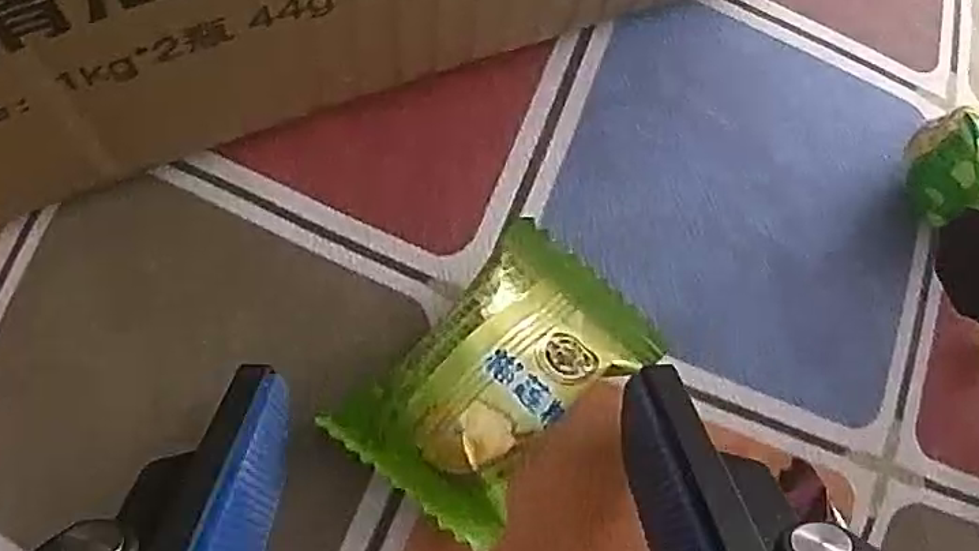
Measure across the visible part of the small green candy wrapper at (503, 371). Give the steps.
True span: about 4.2 cm
Endpoints: (400, 489), (592, 271)
Span in the image = sqrt((592 - 400)^2 + (489 - 271)^2) = 290 px
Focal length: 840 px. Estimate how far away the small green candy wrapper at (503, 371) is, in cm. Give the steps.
Distance from the camera = focal length * true span / span in the image = 840 * 4.2 / 290 = 12.2 cm
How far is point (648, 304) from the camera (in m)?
0.130
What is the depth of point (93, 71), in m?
0.097
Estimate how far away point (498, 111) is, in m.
0.142
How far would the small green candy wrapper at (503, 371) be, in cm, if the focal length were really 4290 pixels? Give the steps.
Distance from the camera = focal length * true span / span in the image = 4290 * 4.2 / 290 = 62.1 cm
